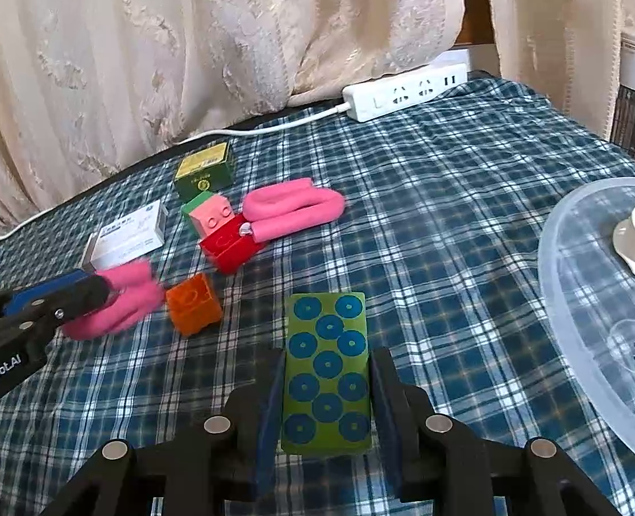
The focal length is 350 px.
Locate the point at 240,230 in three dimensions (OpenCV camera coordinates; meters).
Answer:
(-0.056, -0.020, 0.251)

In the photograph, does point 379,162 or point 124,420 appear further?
point 379,162

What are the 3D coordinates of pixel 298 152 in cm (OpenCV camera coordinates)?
(-2.3, -12.1, 39.1)

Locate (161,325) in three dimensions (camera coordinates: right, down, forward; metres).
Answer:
(-0.117, 0.050, 0.240)

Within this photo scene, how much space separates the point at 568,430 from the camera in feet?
0.384

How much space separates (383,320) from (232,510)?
13.3cm

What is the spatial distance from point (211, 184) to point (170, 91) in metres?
0.227

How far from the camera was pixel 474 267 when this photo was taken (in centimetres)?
20.6

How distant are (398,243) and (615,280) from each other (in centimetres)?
15.6

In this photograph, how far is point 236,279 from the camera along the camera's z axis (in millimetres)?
257

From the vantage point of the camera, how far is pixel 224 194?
0.363m

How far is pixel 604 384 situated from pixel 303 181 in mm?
247

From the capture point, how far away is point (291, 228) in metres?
0.254

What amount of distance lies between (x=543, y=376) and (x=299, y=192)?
0.209m

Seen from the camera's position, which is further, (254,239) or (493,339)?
(254,239)

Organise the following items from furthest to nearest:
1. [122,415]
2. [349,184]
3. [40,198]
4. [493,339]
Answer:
[40,198]
[349,184]
[122,415]
[493,339]

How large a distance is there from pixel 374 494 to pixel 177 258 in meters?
0.250

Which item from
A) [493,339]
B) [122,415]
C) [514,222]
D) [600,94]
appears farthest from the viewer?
[600,94]

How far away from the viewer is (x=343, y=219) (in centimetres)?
27.5

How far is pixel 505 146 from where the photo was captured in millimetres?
304

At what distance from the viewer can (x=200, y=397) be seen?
18.9 centimetres

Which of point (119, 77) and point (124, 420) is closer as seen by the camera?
point (124, 420)

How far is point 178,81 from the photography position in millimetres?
448
